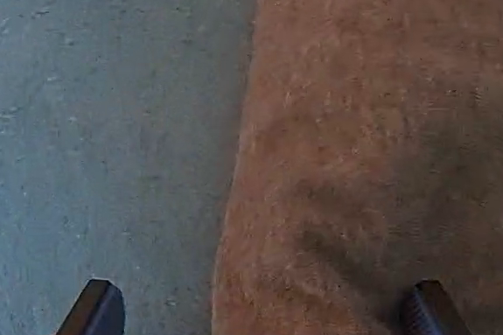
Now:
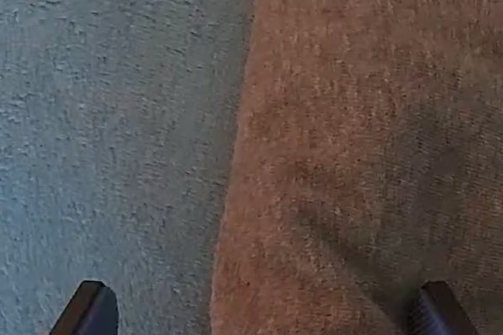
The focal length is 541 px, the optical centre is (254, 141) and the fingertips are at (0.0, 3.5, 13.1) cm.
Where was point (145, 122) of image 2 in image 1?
[136, 135]
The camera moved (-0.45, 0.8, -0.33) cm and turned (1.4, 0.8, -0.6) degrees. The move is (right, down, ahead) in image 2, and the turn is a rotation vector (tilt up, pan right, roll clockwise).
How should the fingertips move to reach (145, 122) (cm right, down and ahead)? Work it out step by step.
In image 1: (136, 135)
Lens distortion: small
Corrected for the turn = (136, 135) rotated by (-1.4, -0.8, 0.6) degrees = (128, 147)
Shift in y = 147 - 122 = 25 px
Pixels from centre = 147 - 141 = 6 px
Depth = (focal length · move down - pixels from centre · move ahead) / shift = (541 · 0.8 - 6 · (-0.33)) / 25 = (432.8 - (-1.98)) / 25 = 434.78 / 25 = 17.4 cm
Right of the camera = (x - centre x) · depth / focal length = (145 - 254) · 17.4 / 541 = -3.5 cm
Down from the camera = (y - centre y) · depth / focal length = (122 - 141) · 17.4 / 541 = -0.6 cm
Offset = (right, down, depth) - fingertips = (-3.5, -0.6, 17.4) - (0.0, 3.5, 13.1) = (-3.5, -4.1, 4.3) cm
Between the fingers? no
